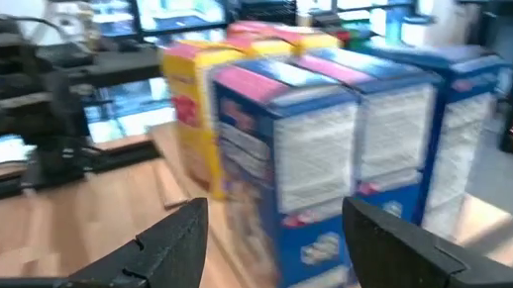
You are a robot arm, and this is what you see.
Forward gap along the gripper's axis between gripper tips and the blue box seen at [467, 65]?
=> 0.068 m ahead.
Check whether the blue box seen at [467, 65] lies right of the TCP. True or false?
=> True
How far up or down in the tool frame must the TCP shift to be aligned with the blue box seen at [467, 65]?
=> Shift 0.042 m up.
